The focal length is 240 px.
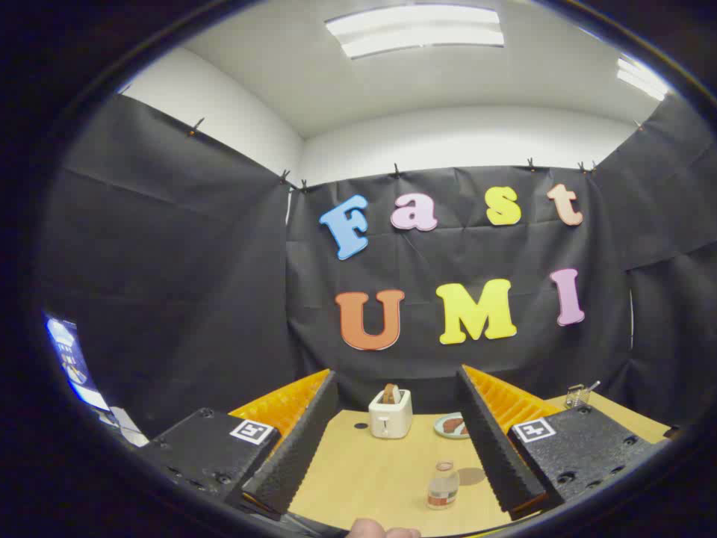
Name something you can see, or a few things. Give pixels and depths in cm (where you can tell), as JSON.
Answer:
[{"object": "wooden table", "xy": [372, 470]}, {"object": "metal wire basket", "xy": [579, 394]}, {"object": "plate", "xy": [452, 427], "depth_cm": 64.9}, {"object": "small clear bottle", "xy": [442, 486]}, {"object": "white toaster", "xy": [389, 413], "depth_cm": 65.7}]

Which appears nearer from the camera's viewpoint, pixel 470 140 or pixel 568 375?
pixel 568 375

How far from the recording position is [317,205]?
4.459ft

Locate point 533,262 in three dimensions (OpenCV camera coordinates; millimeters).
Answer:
(832, -44, 958)

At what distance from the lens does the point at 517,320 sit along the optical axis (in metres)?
0.900

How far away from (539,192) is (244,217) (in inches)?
61.91

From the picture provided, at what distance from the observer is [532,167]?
3.625 ft

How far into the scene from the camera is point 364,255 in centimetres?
119.3

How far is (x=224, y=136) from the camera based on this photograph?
1355 mm

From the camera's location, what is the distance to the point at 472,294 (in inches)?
39.37

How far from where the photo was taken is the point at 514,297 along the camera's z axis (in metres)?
0.941

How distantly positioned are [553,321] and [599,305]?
1.091 feet

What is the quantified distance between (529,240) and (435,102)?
1856mm

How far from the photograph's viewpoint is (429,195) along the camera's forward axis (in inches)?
47.86

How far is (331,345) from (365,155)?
1652 mm

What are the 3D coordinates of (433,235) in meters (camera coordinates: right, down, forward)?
(0.360, -0.192, 1.138)

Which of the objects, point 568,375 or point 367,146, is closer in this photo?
point 568,375

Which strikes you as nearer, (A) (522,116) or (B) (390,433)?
(B) (390,433)
